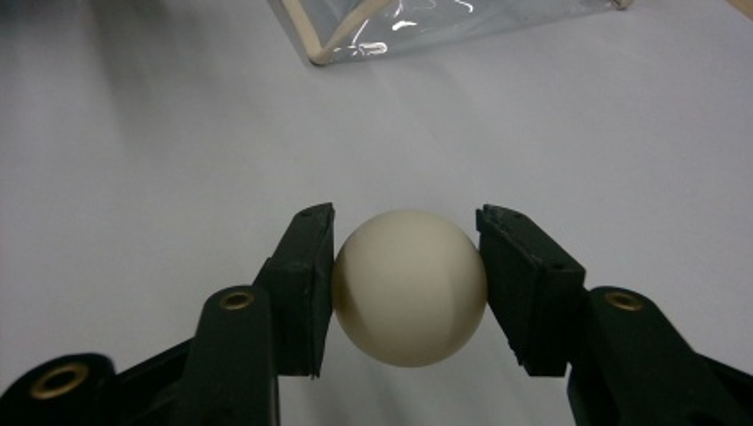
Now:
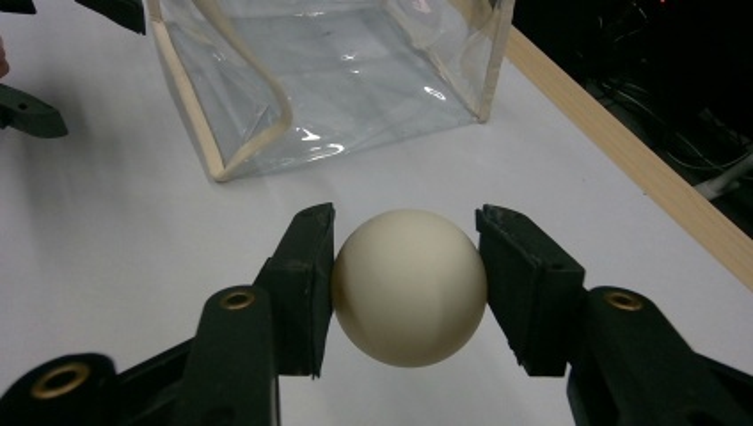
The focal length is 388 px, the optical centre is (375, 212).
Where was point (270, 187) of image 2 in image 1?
[377, 72]
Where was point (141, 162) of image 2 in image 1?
[224, 41]
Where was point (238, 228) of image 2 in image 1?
[344, 116]
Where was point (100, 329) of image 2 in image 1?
[196, 220]
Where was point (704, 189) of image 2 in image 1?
out of view
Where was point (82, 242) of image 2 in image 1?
[167, 124]
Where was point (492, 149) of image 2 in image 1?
[639, 41]
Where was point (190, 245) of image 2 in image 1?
[290, 133]
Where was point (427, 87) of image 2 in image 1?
out of view
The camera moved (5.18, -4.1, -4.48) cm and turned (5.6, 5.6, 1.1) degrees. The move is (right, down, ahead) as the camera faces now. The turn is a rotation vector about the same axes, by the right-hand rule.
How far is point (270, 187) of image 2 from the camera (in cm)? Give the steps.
In image 1: (377, 72)
Lens distortion: small
Without the rotation = (377, 72) rotated by (-5.6, -5.6, -1.1) degrees = (337, 113)
Shift in y = 113 - 187 = -74 px
Pixels from centre = 113 - 212 = -99 px
Depth = (focal length * move down - pixels from centre * move ahead) / shift = (388 * (-4.1) - (-99) * (-4.48)) / (-74) = (-1590.8 - 443.52) / (-74) = -2034.32 / (-74) = 27.5 cm
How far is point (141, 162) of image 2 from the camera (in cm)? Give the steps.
In image 1: (224, 41)
Lens distortion: small
Without the rotation = (224, 41) rotated by (-5.6, -5.6, -1.1) degrees = (182, 81)
Shift in y = 81 - 162 = -81 px
Pixels from centre = 81 - 212 = -131 px
Depth = (focal length * move down - pixels from centre * move ahead) / shift = (388 * (-4.1) - (-131) * (-4.48)) / (-81) = (-1590.8 - 586.88) / (-81) = -2177.68 / (-81) = 26.9 cm
